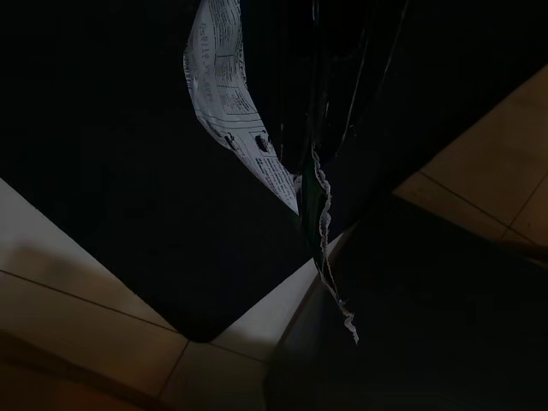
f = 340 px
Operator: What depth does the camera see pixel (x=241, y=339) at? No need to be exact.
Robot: I'd estimate 0.81 m.
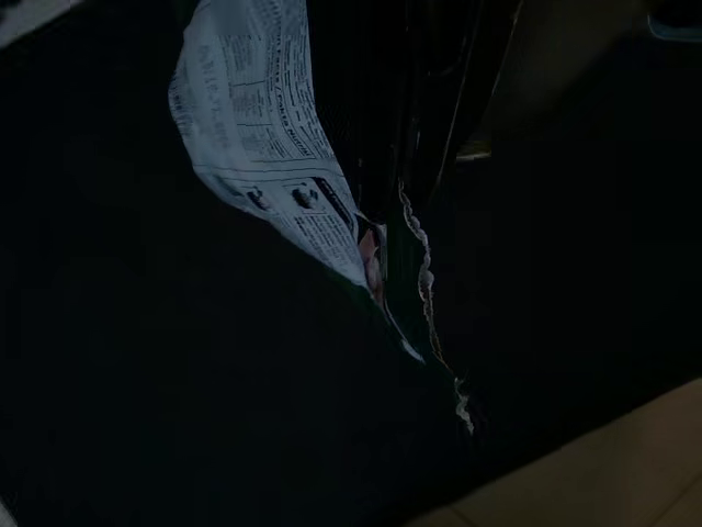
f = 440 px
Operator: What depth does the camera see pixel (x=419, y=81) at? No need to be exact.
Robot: I'd estimate 0.07 m.
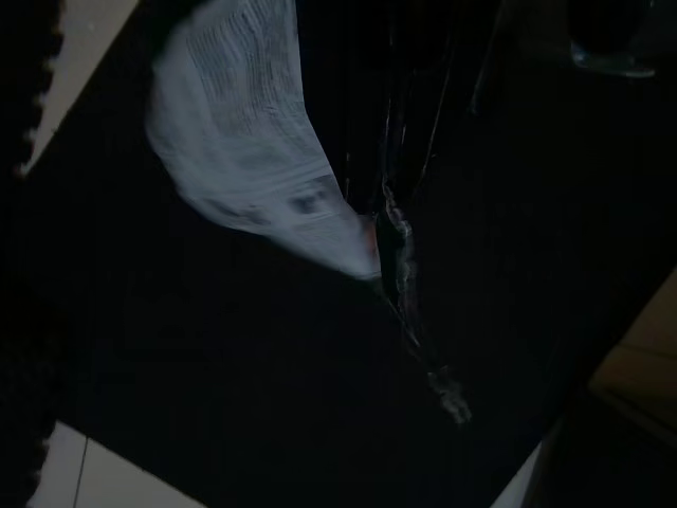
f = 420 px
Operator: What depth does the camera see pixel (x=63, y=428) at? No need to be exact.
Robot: I'd estimate 0.74 m.
